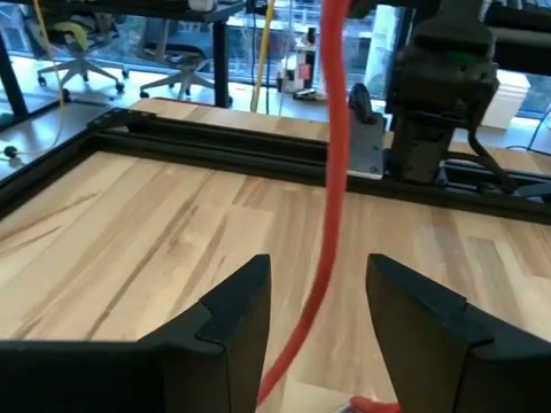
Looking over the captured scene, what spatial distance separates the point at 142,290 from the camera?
0.270m

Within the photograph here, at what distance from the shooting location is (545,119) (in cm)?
274.6

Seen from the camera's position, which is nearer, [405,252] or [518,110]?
[405,252]

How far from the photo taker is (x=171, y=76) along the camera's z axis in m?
2.715

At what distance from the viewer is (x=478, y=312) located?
0.224ft

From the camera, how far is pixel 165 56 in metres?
2.561

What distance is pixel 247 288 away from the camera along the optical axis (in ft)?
0.264

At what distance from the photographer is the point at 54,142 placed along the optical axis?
2.157 metres

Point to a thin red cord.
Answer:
(331, 207)

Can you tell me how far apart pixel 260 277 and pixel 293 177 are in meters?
0.320

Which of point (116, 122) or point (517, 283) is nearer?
point (517, 283)

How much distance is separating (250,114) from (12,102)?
2457mm

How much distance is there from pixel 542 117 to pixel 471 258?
3138 millimetres

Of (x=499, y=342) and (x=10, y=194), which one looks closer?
(x=499, y=342)

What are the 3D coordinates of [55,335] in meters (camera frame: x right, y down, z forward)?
(-0.140, 0.082, 0.235)

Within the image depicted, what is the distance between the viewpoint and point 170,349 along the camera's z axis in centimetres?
3.8

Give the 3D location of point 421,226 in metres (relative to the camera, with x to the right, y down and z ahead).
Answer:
(0.139, 0.019, 0.352)

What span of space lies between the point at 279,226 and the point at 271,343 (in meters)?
0.123
